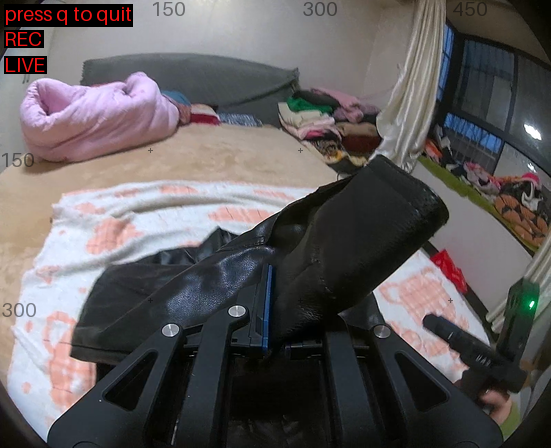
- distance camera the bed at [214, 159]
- ~82.8cm.
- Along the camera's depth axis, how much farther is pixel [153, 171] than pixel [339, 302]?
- ~55.4cm.
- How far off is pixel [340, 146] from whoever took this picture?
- ~165.3cm.
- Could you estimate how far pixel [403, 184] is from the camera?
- ~6.0cm.
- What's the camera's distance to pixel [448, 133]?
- ~164.1cm.
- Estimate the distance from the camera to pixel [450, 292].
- ~42.0cm.
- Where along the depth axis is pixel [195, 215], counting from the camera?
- ~47.1cm.
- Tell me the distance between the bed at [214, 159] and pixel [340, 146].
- ~120.3cm.
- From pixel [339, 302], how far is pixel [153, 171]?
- ~73.1cm.
